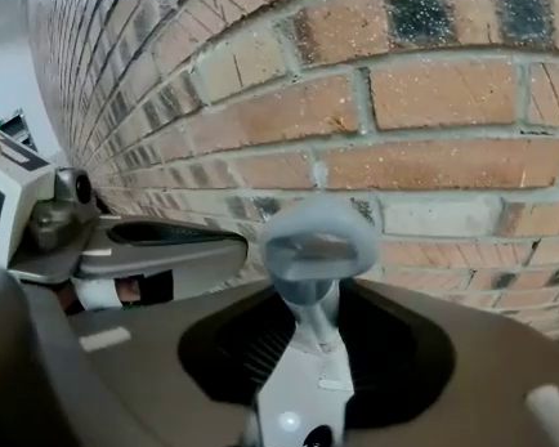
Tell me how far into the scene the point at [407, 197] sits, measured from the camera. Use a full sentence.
From the look of it, the point at [407, 197] is 15.5 centimeters from the camera.

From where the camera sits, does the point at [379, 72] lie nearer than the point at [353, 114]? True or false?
true

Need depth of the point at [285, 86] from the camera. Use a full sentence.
Relative to the camera, the point at [285, 86] sits at a depth of 14.3 centimeters.

